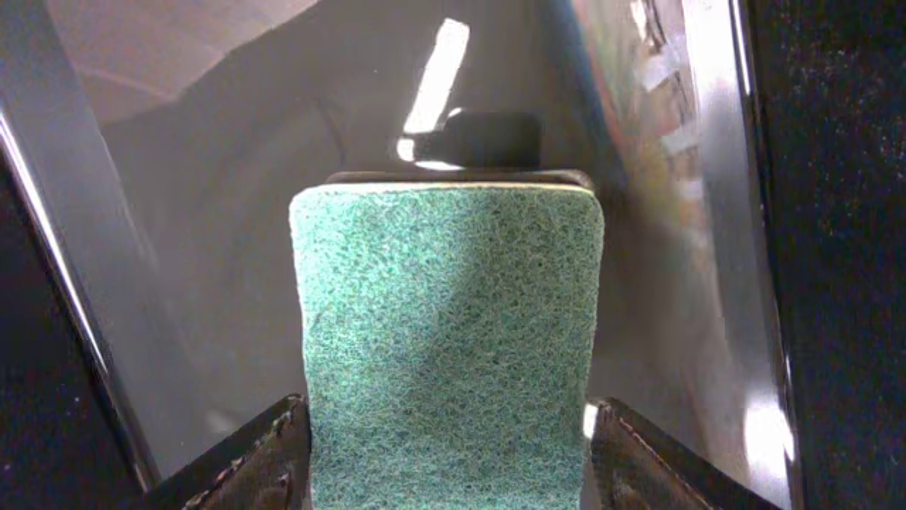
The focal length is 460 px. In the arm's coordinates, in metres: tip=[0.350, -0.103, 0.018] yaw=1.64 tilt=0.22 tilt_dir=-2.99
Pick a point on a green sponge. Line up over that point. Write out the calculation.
Green sponge: at (446, 340)
Spot straight below the gripper: (448, 421)
Offset right in the image ≈ -0.001 m
Offset up in the image ≈ 0.021 m
Image right, in the arm's axes = (cos(yaw), sin(yaw)) = (cos(1.64), sin(1.64)) = (-0.069, 0.998)
Image up, in the arm's axes = (-sin(yaw), cos(yaw)) = (-0.998, -0.069)
Move = offset right × image right + offset up × image up = -0.001 × (-0.069, 0.998) + 0.021 × (-0.998, -0.069) = (-0.021, -0.002) m
Target = tip + move = (0.350, -0.103) + (-0.021, -0.002) = (0.329, -0.105) m
Length of the move = √((-0.021)² + (-0.002)²) = 0.021 m
Lined up before the move (within 0.02 m)? 0.021 ≥ 0.02, so no
